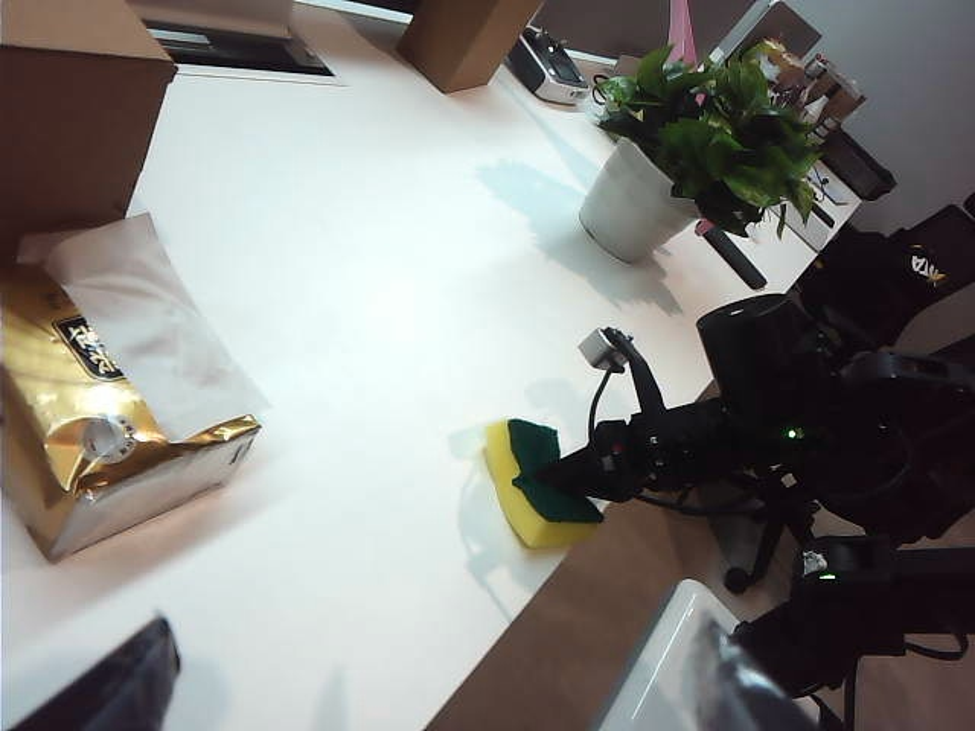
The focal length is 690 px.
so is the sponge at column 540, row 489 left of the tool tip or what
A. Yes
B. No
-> B
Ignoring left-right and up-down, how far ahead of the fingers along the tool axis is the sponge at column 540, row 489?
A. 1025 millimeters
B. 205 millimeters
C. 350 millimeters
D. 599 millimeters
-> C
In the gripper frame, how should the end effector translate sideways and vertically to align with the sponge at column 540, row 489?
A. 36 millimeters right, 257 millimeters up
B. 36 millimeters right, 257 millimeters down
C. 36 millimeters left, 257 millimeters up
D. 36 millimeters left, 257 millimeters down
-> B
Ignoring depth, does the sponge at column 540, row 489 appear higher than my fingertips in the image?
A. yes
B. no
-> A
